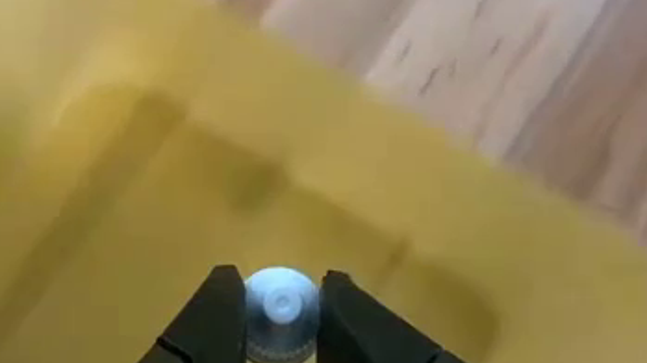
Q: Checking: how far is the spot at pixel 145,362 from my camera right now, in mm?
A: 67 mm, roughly.
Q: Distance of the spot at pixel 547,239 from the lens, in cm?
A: I'd estimate 21.6 cm.
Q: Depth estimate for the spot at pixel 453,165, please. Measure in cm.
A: Close to 21.9 cm.
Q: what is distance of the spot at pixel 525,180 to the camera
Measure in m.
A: The depth is 0.221 m.
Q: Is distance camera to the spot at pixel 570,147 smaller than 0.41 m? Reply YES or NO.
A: YES
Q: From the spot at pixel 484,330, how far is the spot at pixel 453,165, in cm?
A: Roughly 5.7 cm in a straight line.
